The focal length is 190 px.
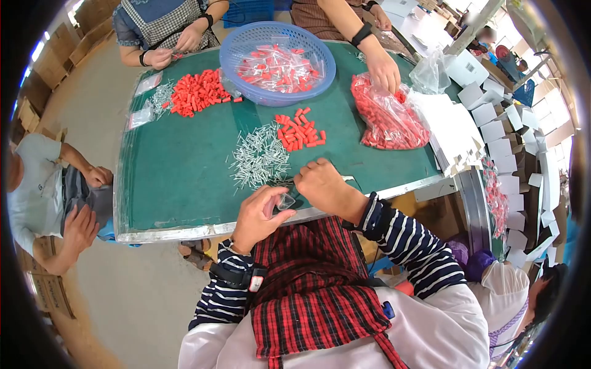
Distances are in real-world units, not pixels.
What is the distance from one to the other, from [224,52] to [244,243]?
0.41 m

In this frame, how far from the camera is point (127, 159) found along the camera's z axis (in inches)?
14.11

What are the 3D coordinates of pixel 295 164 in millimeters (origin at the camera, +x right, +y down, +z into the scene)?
(0, -30, 414)

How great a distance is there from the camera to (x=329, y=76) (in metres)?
0.41

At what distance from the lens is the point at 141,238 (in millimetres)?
311

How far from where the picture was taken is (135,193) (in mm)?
343

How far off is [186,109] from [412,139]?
2.006ft

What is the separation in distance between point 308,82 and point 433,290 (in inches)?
19.95

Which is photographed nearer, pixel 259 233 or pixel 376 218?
pixel 376 218

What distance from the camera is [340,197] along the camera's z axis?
0.29 m

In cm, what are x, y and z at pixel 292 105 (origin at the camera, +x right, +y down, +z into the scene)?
(-0.9, -18.3, 45.8)

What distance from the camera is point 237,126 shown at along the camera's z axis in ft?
1.39

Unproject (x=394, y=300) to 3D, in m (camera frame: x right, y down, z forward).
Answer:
(0.144, 0.179, 0.205)

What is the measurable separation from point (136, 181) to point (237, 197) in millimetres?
282

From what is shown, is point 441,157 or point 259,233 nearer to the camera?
point 259,233

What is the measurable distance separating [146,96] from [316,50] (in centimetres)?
53.6

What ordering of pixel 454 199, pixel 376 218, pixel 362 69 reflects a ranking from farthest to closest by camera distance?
pixel 454 199 → pixel 362 69 → pixel 376 218

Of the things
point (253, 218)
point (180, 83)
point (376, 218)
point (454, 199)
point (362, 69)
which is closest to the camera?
point (376, 218)

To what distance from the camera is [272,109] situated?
1.475ft

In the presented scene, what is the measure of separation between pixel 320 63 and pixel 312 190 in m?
0.34

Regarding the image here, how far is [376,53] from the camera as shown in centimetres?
39.6

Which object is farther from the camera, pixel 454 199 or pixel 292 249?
pixel 454 199

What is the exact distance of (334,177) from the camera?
31.3 cm
